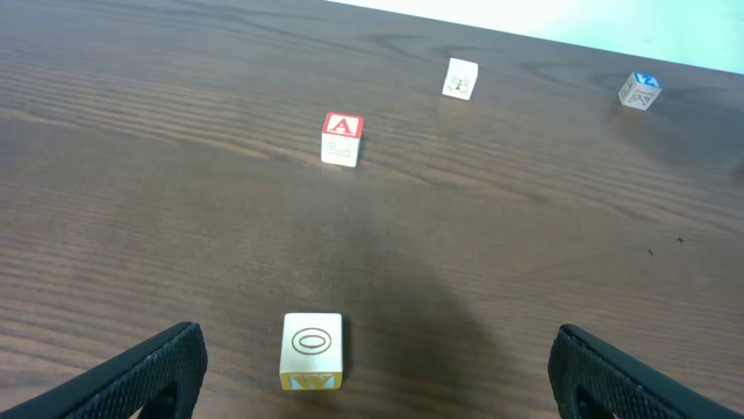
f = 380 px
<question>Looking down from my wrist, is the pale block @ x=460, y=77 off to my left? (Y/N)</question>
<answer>N.</answer>
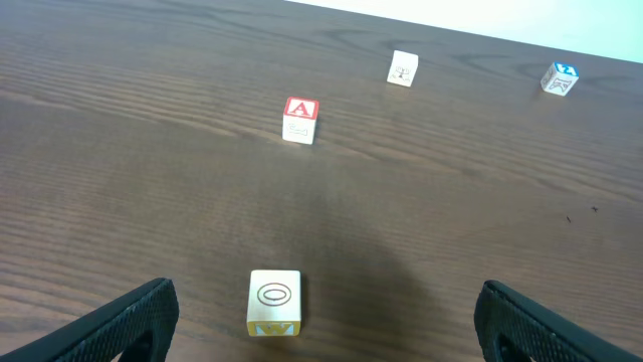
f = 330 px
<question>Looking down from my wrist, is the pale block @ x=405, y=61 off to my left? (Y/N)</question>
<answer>N.</answer>
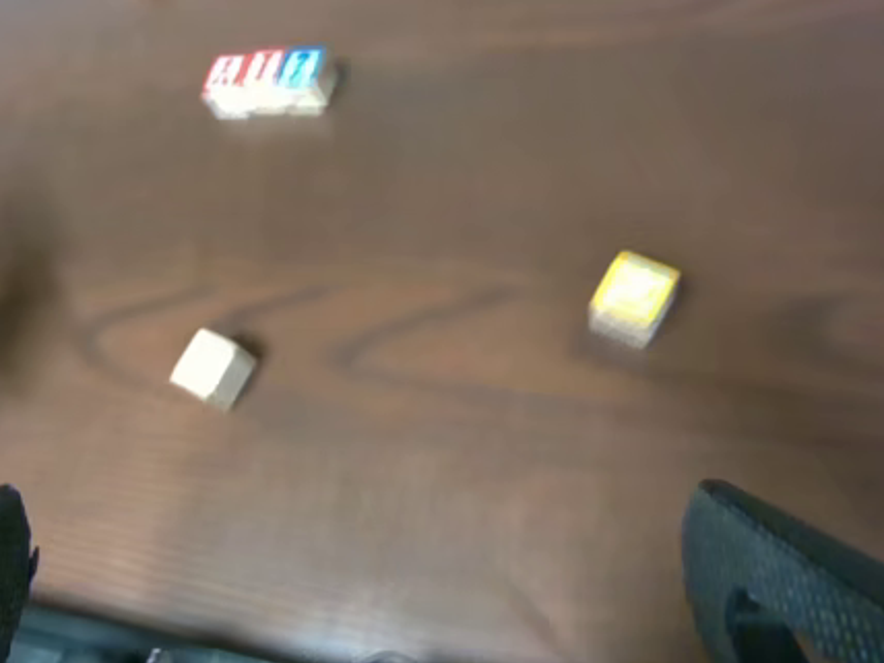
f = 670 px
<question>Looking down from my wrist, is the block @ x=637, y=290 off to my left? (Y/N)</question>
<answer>N.</answer>
